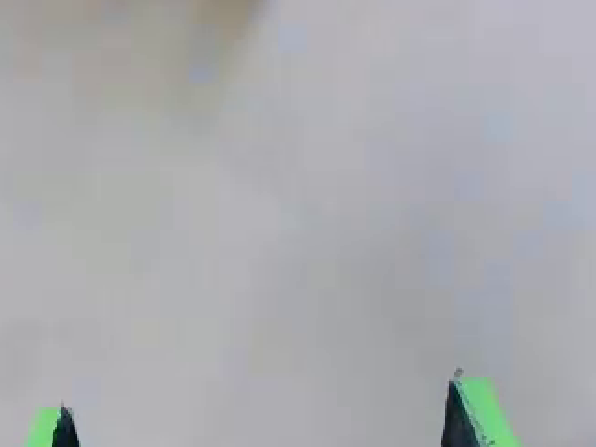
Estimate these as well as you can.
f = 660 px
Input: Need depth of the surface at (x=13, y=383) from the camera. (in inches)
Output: About 18.5 inches from the camera.
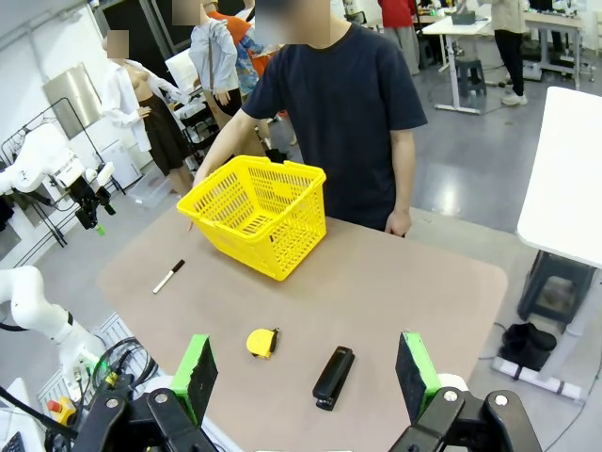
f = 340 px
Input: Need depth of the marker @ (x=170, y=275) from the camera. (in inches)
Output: About 43.6 inches from the camera.
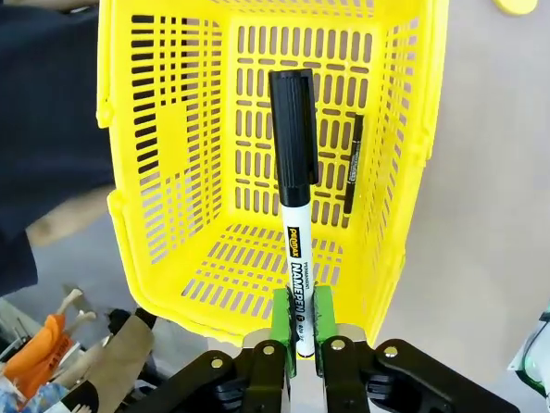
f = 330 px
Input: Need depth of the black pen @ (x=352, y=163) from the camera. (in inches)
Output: About 15.5 inches from the camera.
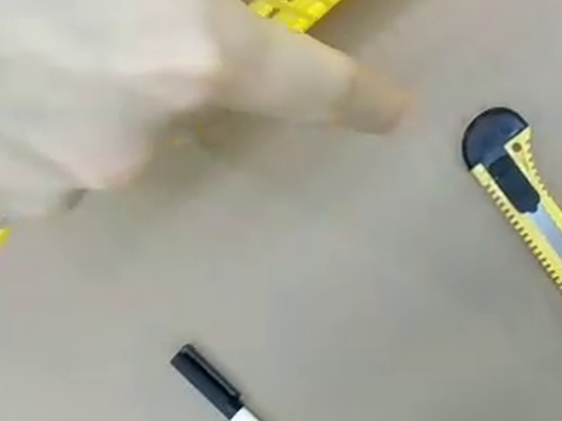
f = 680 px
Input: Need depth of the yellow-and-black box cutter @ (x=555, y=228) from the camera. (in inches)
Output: About 13.1 inches from the camera.
